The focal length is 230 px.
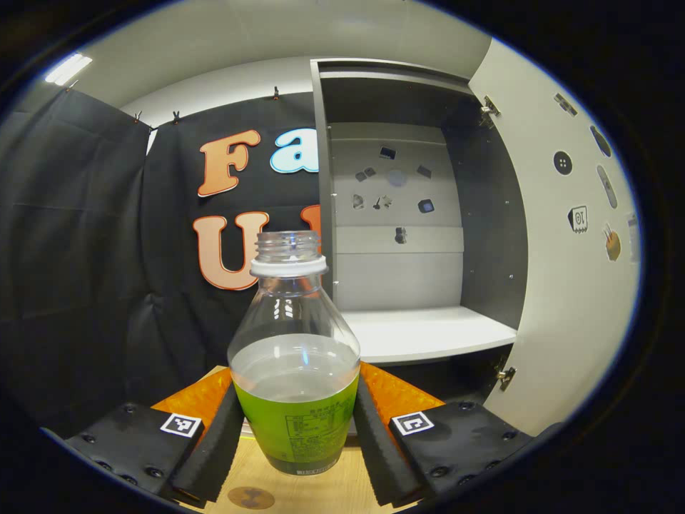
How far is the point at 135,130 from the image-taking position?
0.60m

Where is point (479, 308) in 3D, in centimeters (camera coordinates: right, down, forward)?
(33.8, 13.4, 46.9)

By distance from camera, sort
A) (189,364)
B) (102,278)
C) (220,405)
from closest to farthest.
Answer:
1. (220,405)
2. (102,278)
3. (189,364)

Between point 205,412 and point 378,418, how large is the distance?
75 millimetres

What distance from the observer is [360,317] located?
1.682ft

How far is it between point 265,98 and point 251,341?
1.22 m

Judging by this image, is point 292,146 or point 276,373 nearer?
point 276,373

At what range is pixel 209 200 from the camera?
28.65 inches

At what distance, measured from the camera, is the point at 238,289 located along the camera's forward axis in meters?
0.72

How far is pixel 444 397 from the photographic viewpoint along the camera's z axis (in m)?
0.39

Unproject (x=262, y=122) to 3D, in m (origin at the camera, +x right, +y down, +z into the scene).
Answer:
(-0.311, -0.674, 0.789)

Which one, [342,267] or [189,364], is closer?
[342,267]

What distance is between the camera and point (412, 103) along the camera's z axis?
1.493 feet

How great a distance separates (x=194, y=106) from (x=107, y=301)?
1234mm

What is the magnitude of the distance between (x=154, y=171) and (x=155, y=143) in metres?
0.24

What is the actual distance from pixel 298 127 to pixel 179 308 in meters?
0.99

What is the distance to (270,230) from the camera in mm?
712

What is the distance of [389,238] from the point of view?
22.61 inches

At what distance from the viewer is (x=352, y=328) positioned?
0.43 metres

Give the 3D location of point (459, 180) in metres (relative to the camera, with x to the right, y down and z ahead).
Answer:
(0.344, -0.240, 0.553)

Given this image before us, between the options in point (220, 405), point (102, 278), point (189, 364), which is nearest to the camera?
point (220, 405)

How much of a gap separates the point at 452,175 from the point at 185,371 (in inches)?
51.61

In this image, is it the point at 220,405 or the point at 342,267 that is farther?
the point at 342,267
